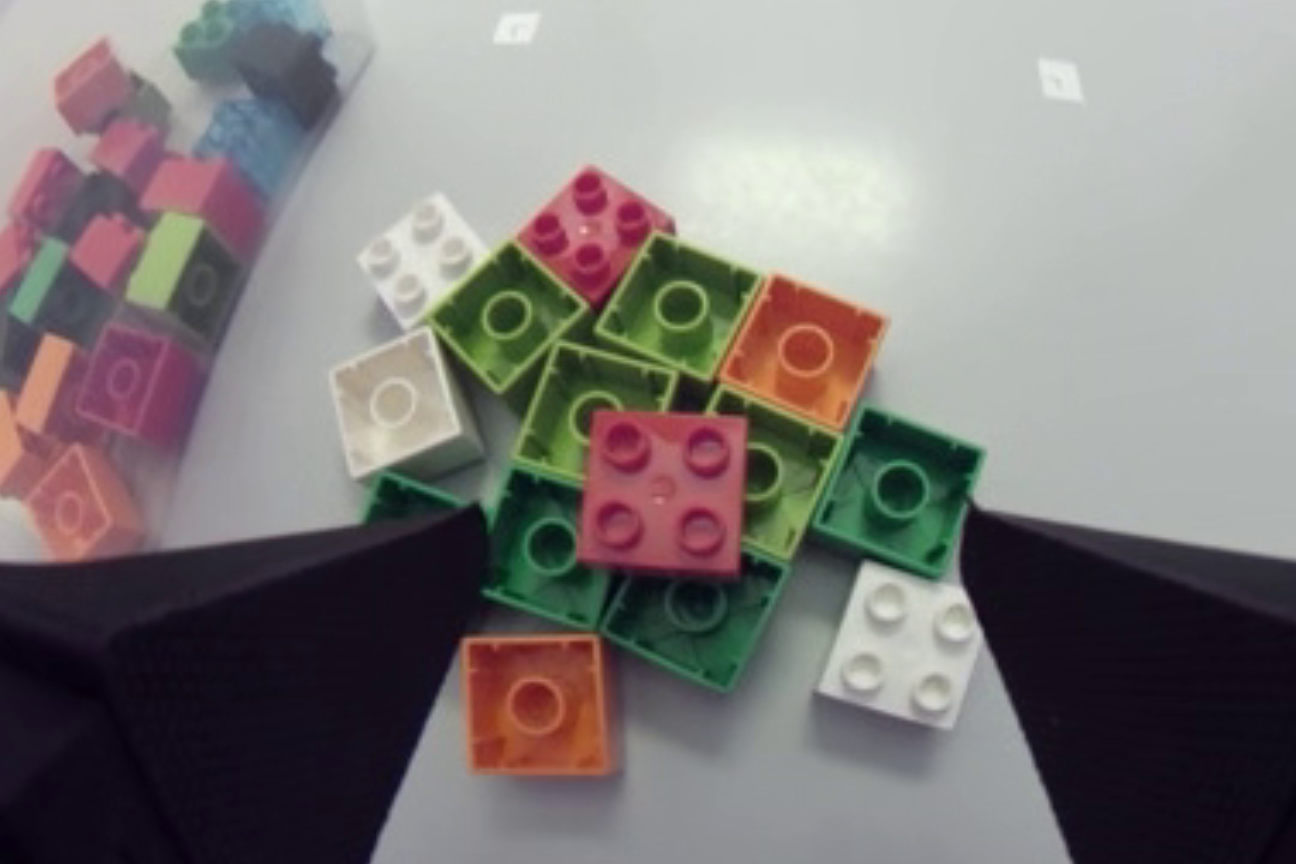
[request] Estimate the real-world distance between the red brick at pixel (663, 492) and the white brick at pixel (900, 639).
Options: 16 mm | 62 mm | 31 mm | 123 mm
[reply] 62 mm
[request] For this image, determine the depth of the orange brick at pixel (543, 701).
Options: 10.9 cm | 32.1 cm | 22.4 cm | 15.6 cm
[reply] 15.6 cm
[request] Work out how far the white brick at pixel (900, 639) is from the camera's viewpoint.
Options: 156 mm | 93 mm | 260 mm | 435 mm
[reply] 156 mm
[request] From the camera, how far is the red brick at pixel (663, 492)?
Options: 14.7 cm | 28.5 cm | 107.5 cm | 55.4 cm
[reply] 14.7 cm
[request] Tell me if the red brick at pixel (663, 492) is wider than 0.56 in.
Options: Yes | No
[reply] Yes
